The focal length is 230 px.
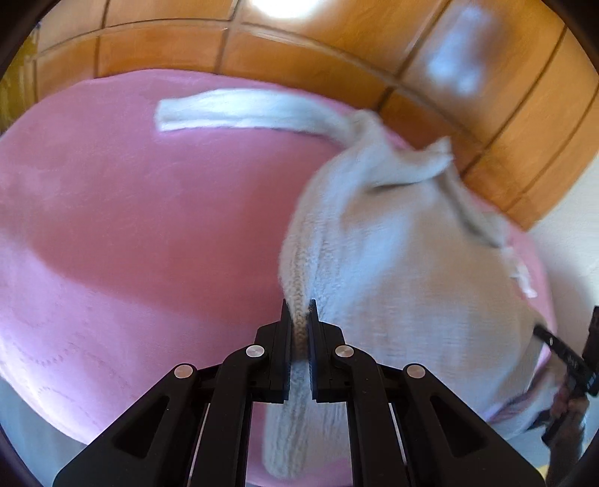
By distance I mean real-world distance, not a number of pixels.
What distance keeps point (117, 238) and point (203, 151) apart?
0.134 m

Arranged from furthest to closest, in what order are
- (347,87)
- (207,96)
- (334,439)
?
(347,87) → (207,96) → (334,439)

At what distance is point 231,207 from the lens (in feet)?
0.627

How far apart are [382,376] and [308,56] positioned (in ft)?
1.769

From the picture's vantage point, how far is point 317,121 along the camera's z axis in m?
0.308

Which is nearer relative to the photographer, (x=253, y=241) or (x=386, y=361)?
(x=386, y=361)

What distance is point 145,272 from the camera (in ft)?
0.435

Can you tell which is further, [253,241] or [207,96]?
[207,96]

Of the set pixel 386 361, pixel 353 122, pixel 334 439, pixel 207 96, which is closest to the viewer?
pixel 334 439

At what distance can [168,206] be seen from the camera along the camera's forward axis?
16.7 centimetres

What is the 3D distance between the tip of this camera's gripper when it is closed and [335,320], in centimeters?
3.0

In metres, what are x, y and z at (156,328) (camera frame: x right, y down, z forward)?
(-0.090, 0.049, 0.117)

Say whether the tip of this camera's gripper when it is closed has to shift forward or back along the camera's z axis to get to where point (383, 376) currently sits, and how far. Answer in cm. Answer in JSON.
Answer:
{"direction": "back", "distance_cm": 6.5}

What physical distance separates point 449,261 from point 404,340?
131mm

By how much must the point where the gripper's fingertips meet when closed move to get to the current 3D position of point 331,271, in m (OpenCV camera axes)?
(0.021, -0.020, 0.023)

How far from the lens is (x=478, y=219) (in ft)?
1.047

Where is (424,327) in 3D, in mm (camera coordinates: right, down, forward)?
(103, 66, 165)

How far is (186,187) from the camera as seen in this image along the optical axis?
185 mm

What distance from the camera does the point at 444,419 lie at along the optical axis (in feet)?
0.141

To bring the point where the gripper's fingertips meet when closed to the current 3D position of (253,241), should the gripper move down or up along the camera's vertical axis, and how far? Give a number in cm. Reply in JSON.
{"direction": "up", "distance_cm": 4.1}

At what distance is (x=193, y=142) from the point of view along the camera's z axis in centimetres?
22.2

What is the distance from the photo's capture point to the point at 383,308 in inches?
6.45

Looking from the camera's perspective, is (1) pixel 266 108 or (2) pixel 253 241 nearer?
(2) pixel 253 241

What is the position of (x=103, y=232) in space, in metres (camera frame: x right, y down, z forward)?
(-0.155, -0.013, 0.131)

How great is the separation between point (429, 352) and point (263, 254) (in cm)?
15.9

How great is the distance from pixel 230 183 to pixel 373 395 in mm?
204

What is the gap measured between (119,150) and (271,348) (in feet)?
0.847
